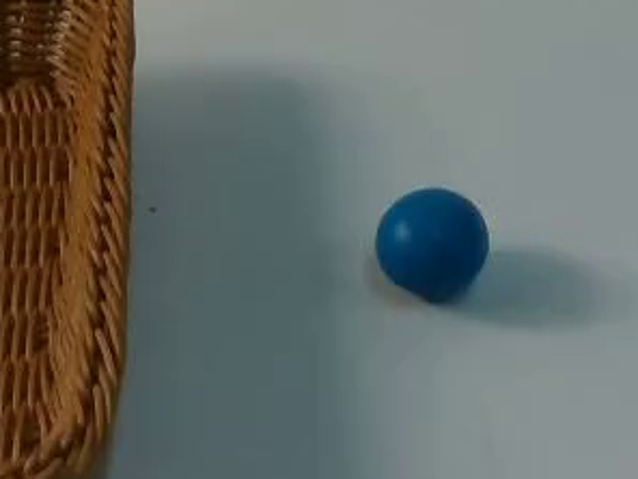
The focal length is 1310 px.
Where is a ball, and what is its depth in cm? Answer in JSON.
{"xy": [430, 244], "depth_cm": 49.5}
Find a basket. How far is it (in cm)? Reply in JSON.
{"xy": [104, 214], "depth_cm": 46.6}
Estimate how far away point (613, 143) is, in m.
0.58
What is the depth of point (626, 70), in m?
0.61
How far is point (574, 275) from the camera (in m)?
0.53
